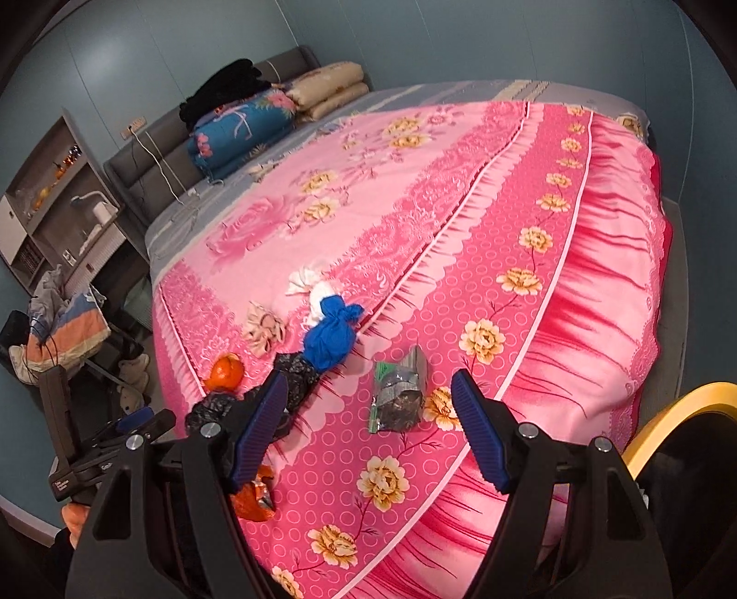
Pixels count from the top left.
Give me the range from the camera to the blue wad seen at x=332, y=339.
Close to 30.6 centimetres.
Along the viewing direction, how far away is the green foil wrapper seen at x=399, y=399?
About 22.9 centimetres from the camera.
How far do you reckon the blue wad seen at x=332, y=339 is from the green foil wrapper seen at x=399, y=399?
About 10.9 centimetres.
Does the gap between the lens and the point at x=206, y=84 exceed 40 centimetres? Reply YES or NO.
YES.
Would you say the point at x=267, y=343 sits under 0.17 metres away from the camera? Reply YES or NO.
NO.
